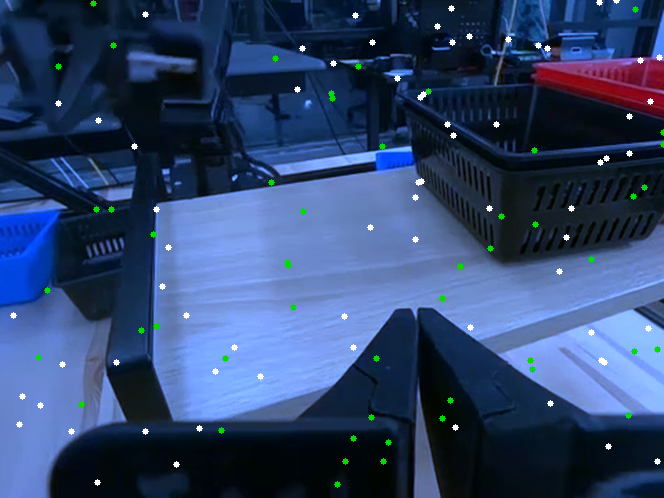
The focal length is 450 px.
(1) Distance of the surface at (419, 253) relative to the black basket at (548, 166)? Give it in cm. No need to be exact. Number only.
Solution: 8
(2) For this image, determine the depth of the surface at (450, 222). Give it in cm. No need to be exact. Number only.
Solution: 26
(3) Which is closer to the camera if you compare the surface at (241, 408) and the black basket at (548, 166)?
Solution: surface at (241, 408)
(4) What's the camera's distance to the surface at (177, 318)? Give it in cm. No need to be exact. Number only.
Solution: 20
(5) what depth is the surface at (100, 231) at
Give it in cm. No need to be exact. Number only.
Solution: 58
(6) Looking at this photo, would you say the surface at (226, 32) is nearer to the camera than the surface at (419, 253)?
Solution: no
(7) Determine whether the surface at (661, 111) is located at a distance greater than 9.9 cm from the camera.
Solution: yes
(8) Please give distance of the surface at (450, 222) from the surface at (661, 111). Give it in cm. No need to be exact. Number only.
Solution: 12
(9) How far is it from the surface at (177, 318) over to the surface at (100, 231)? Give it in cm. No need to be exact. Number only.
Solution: 45
